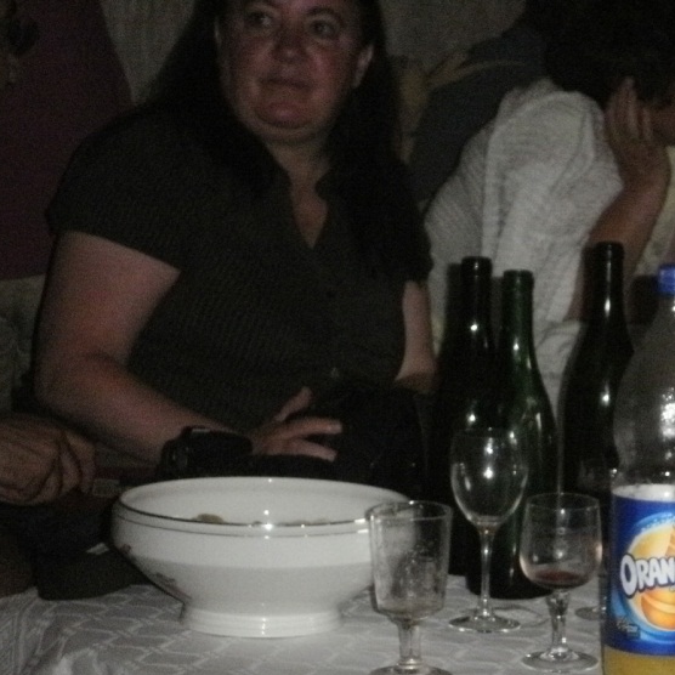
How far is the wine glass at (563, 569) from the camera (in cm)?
262.4
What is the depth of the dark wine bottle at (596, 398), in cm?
302.7
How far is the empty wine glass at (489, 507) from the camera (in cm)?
270.9
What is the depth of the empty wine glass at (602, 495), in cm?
279.4
